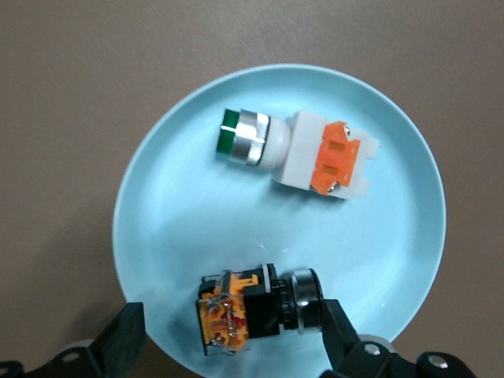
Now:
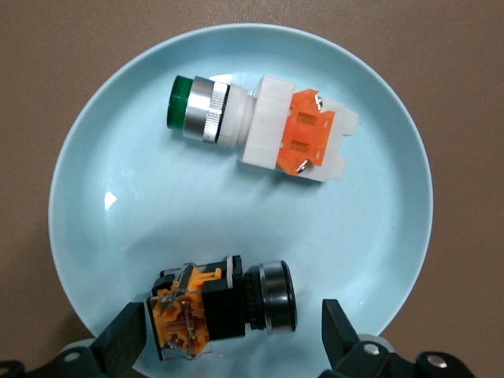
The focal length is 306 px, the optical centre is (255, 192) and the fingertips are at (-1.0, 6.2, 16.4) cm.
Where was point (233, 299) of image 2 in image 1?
[271, 302]
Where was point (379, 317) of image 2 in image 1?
[397, 319]
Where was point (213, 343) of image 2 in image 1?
[251, 341]
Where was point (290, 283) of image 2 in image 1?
[320, 289]
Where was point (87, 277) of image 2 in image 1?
[140, 281]
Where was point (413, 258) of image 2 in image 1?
[428, 267]
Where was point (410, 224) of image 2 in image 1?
[425, 238]
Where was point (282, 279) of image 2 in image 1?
[312, 285]
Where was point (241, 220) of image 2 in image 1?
[273, 232]
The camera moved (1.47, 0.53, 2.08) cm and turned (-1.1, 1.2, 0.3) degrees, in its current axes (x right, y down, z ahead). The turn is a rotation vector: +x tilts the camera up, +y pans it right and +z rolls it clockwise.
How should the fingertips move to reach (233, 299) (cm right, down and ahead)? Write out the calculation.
Match in image 1: (271, 302)
Lens distortion: small
Without the rotation = (271, 302) rotated by (1.1, -1.2, -0.3) degrees = (265, 295)
Shift in x = 265 - 233 = 32 px
Pixels from centre = 265 - 255 = 10 px
Depth = (focal length · move right - pixels from centre · move ahead) / shift = (306 · 1.47 - 10 · 2.08) / 32 = (449.82 - 20.8) / 32 = 429.02 / 32 = 13.4 cm
Right of the camera = (x - centre x) · depth / focal length = (233 - 255) · 13.4 / 306 = -1.0 cm
Down from the camera = (y - centre y) · depth / focal length = (299 - 192) · 13.4 / 306 = 4.7 cm
From the fingertips = (right, down, depth) - fingertips = (-1.0, 4.7, 13.4) - (-1.0, 6.2, 16.4) = (0.0, -1.5, -3.0) cm
Between the fingers? maybe
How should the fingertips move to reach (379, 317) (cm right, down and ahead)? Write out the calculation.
Match in image 1: (397, 319)
Lens distortion: small
Without the rotation = (397, 319) rotated by (1.1, -1.2, -0.3) degrees = (389, 310)
Shift in x = 389 - 379 = 10 px
Pixels from centre = 389 - 255 = 134 px
Depth = (focal length · move right - pixels from centre · move ahead) / shift = (306 · 1.47 - 134 · 2.08) / 10 = (449.82 - 278.72) / 10 = 171.1 / 10 = 17.1 cm
Right of the camera = (x - centre x) · depth / focal length = (379 - 255) · 17.1 / 306 = 6.9 cm
Down from the camera = (y - centre y) · depth / focal length = (317 - 192) · 17.1 / 306 = 7.0 cm
From the fingertips = (right, down, depth) - fingertips = (6.9, 7.0, 17.1) - (-1.0, 6.2, 16.4) = (7.9, 0.8, 0.7) cm
Between the fingers? no
